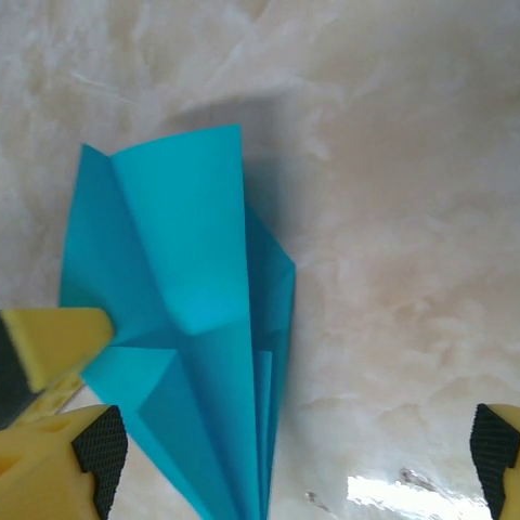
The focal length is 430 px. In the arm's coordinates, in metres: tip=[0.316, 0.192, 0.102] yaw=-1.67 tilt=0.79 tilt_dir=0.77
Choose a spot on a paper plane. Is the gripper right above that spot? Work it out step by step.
Paper plane: pixel (183, 314)
Where the gripper would land: (440, 359)
Offset right in the image ≈ -0.101 m
Offset up in the image ≈ 0.015 m
Image right, in the arm's axes = (cos(yaw), sin(yaw)) = (cos(-1.67), sin(-1.67)) = (-0.099, -0.995)
Image up, in the arm's axes = (-sin(yaw), cos(yaw)) = (0.995, -0.099)
Move = offset right · image right + offset up · image up = -0.101 · (-0.099, -0.995) + 0.015 · (0.995, -0.099) = (0.025, 0.099) m
New position = tip + move = (0.316, 0.192) + (0.025, 0.099) = (0.341, 0.291) m
Length of the move = √(0.025² + 0.099²) = 0.102 m
Lined up (within 0.02 m)? 0.102 ≥ 0.02, so no
